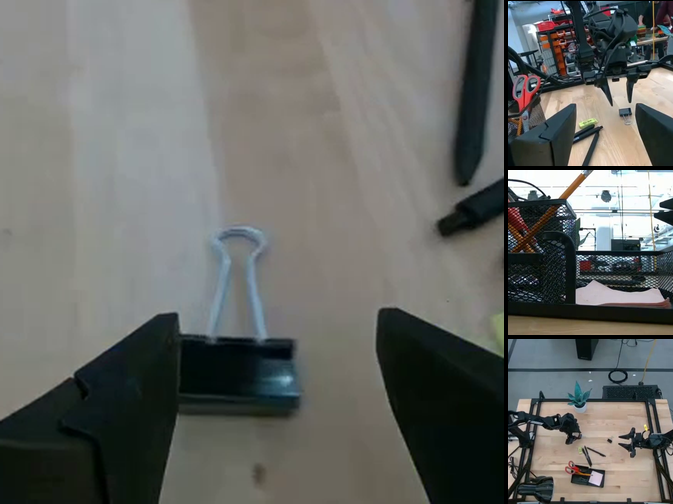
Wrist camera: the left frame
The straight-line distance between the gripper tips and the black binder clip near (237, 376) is 2.7 centimetres.
